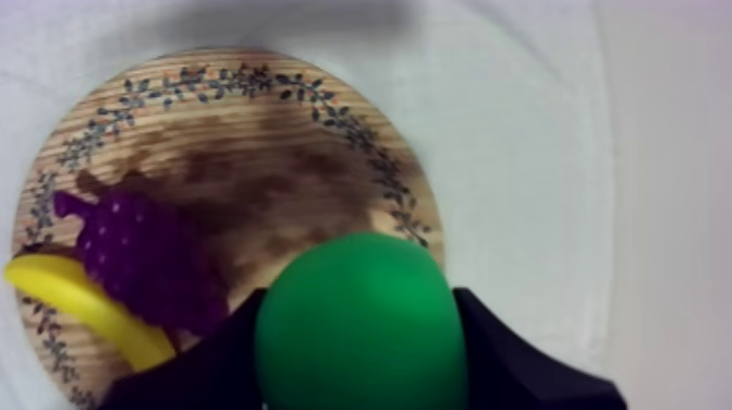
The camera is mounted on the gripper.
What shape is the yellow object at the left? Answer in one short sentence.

It is long and curved.

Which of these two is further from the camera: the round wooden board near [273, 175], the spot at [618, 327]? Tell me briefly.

The spot at [618, 327], by depth.

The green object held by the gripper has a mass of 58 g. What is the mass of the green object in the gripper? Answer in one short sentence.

The green object has a mass of 58 g.

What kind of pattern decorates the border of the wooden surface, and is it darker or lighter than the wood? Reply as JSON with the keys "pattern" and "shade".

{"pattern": "leafy vine", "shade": "darker"}

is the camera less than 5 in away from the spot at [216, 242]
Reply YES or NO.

NO.

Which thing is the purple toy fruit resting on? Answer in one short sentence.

The purple toy fruit is on the wooden board.

